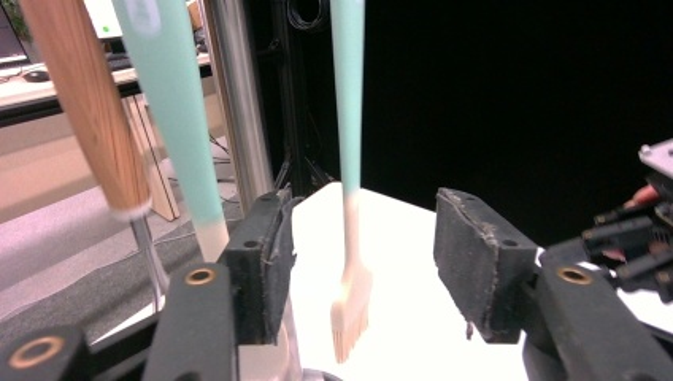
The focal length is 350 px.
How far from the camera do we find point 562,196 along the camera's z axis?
1.043 metres

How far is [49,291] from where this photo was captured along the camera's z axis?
4.716 feet

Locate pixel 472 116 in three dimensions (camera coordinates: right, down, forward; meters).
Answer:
(0.442, -0.242, 1.121)

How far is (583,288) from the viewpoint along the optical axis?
0.064 meters

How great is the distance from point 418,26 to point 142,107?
3.993ft

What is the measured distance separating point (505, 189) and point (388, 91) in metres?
0.531

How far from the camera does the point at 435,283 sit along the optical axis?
18.41 inches

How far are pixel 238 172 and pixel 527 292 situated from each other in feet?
0.432

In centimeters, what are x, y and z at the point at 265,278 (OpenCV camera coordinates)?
(-1.5, 1.9, 7.3)

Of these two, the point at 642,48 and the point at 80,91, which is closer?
the point at 80,91

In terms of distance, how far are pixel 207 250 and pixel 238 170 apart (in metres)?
0.060

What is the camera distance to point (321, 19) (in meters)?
1.233

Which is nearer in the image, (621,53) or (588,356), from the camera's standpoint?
(588,356)

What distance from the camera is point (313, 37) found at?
134.0 centimetres

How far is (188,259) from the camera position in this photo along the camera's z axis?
1.571 meters

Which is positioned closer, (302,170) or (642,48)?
(642,48)

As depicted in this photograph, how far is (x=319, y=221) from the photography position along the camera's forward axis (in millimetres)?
604
